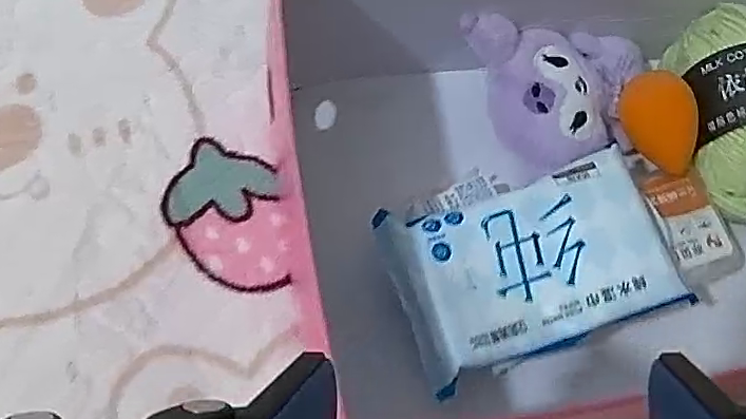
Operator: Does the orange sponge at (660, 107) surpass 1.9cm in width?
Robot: Yes
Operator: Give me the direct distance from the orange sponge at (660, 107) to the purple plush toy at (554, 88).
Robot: 5cm
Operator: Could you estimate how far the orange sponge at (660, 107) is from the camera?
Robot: 37cm
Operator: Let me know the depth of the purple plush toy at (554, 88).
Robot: 38cm
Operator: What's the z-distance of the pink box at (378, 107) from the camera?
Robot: 40cm
